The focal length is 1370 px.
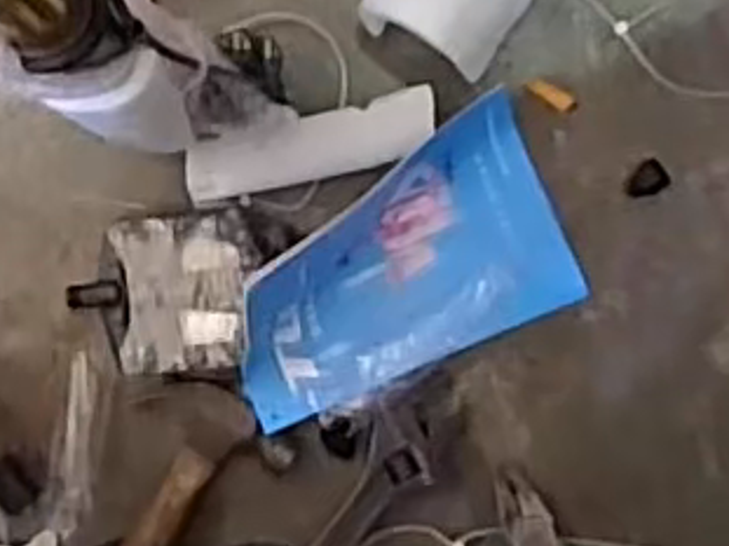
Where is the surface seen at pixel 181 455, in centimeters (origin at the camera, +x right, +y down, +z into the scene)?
(-11.0, 11.0, 82.0)

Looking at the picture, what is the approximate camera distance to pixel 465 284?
0.813 m

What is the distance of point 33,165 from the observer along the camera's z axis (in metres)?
0.841

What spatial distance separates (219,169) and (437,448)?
210mm

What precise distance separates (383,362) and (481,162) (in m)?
0.131

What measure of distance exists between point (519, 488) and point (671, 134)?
8.91 inches

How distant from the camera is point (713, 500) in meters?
0.829

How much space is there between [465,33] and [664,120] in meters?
0.131

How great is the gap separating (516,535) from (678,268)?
0.602 ft

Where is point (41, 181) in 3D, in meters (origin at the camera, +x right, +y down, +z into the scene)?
(-0.201, -0.057, 0.837)

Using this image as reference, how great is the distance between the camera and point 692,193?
2.727ft

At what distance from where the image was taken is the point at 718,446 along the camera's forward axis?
828mm

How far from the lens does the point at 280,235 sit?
82.4 centimetres

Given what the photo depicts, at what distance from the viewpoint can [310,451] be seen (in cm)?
82.7

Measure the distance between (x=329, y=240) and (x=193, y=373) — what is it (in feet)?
0.371

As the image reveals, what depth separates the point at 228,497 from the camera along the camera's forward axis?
2.734 feet

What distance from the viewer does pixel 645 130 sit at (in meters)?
0.832

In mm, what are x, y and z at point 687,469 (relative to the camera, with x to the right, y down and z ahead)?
(187, 115, 831)
